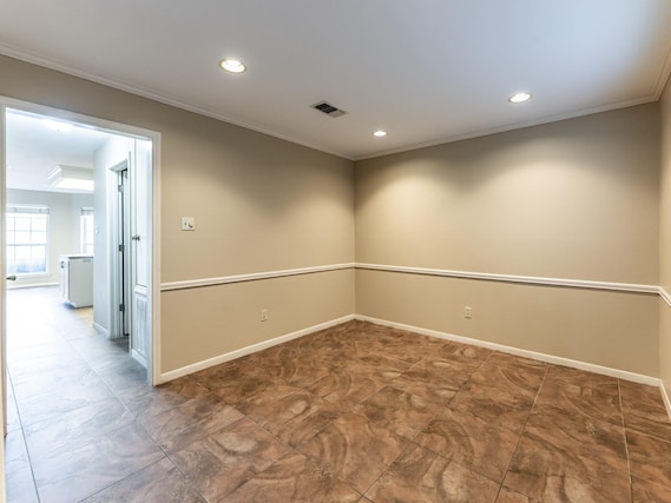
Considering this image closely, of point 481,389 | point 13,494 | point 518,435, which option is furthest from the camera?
point 481,389

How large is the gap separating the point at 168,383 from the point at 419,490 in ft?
7.13

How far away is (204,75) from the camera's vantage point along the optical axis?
93.7 inches

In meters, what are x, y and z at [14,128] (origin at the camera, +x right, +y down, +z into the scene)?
(-3.57, -1.37, 3.79)

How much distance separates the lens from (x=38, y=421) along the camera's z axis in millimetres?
2273

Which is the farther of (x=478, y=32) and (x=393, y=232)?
(x=393, y=232)

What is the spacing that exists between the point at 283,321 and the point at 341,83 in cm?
256

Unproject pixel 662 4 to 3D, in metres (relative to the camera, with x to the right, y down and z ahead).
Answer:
(1.63, -1.24, 1.55)

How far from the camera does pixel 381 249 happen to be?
4386mm

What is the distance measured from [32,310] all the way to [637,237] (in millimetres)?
8235

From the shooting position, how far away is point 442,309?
3.80 meters

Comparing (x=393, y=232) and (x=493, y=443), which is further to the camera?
(x=393, y=232)

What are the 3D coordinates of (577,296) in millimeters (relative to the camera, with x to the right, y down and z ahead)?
(2248, 414, 2915)

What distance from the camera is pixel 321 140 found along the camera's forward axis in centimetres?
389

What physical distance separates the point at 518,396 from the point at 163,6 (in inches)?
133

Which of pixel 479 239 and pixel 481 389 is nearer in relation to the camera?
pixel 481 389

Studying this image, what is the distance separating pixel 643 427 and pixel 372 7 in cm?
301

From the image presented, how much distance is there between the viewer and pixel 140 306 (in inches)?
124

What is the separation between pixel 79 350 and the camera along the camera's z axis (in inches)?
144

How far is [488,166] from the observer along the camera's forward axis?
11.1ft

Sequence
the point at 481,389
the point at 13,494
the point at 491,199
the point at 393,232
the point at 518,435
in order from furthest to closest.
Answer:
1. the point at 393,232
2. the point at 491,199
3. the point at 481,389
4. the point at 518,435
5. the point at 13,494

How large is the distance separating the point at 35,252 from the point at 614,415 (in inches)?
450

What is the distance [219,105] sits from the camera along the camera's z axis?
289 centimetres
